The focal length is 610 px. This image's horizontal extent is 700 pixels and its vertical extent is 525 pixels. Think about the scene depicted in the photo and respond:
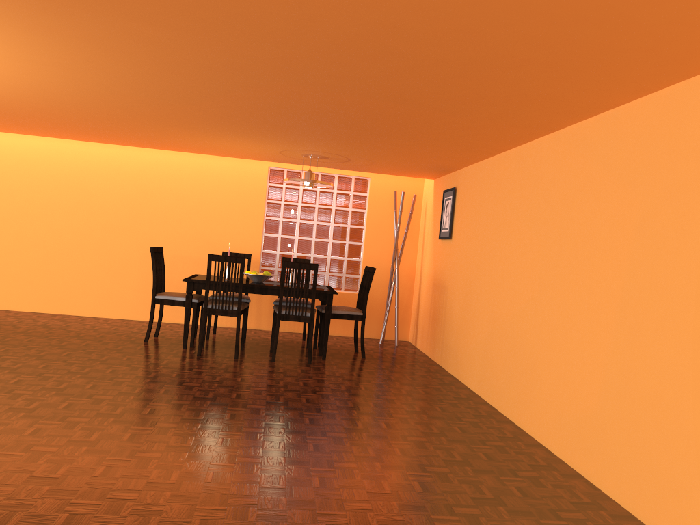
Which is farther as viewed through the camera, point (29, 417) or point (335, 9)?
point (29, 417)

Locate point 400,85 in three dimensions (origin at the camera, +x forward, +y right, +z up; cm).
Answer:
(279, 23, 81)

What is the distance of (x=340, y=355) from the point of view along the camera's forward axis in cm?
535

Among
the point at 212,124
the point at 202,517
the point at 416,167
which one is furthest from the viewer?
the point at 416,167

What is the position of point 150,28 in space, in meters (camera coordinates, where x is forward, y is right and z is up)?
(2.32, -0.76, 0.90)

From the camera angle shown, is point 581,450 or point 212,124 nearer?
point 581,450

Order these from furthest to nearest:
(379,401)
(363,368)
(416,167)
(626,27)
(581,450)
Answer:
(416,167) > (363,368) > (379,401) > (581,450) > (626,27)

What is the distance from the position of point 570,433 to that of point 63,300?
5128 millimetres

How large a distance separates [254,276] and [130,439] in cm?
256

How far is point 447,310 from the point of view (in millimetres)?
5233

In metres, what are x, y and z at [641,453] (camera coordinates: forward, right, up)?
(2.39, 1.15, -0.75)

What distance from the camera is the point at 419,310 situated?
6237mm

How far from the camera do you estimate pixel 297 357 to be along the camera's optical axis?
199 inches

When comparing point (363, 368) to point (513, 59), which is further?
point (363, 368)

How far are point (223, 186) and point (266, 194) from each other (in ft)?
1.47

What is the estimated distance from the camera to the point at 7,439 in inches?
102

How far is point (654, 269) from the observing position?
7.92ft

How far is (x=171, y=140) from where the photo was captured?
514cm

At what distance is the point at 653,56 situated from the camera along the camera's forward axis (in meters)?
2.11

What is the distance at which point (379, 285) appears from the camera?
652 cm

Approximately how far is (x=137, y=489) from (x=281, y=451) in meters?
0.71

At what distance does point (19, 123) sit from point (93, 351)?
6.72 feet

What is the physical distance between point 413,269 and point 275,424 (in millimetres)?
3658
